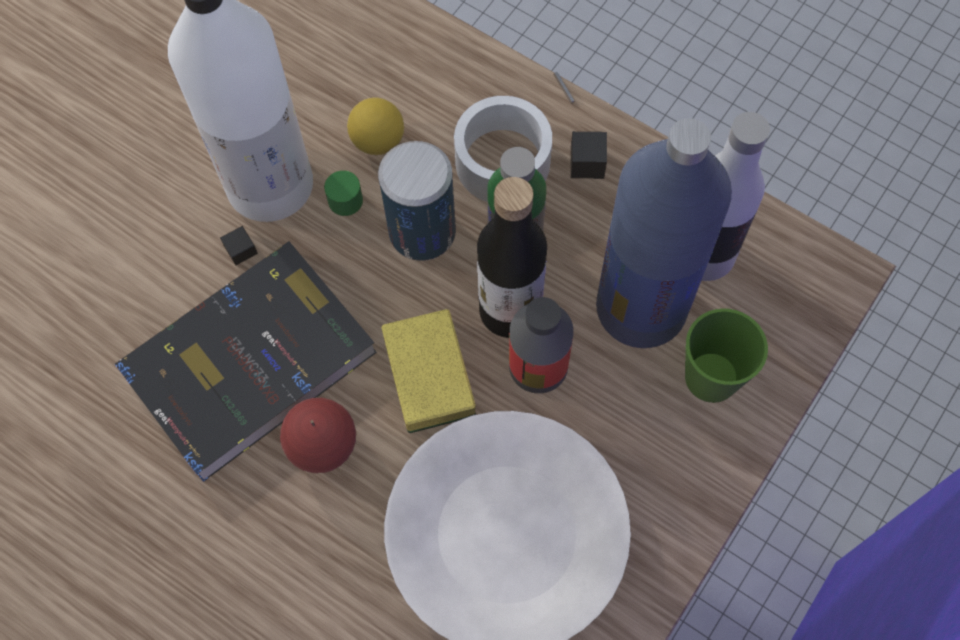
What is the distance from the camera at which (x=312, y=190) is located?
3.987 ft

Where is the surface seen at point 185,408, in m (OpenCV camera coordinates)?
(-0.267, 0.080, 1.101)

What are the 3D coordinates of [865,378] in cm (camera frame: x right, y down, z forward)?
(67.1, 10.2, 211.7)

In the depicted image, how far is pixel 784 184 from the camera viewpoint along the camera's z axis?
2264 mm

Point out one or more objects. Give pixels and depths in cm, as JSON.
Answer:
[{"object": "ball", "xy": [375, 126], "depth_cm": 118.2}, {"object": "plate", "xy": [507, 530], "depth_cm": 107.8}]

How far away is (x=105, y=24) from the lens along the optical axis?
1.295 metres

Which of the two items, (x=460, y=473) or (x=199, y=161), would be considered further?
(x=199, y=161)

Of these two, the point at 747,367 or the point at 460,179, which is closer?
the point at 747,367

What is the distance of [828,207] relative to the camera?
2.245 meters

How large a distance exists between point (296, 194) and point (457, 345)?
224 millimetres

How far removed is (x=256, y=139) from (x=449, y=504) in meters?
0.365

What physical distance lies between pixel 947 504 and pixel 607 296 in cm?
57.1

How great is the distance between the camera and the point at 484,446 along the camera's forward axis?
110.0 cm

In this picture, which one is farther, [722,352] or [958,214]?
[958,214]

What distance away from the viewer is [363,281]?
1177 mm

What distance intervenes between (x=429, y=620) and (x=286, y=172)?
43.0cm

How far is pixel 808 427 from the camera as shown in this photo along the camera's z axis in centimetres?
208.4

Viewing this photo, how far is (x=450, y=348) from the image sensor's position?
1117 millimetres
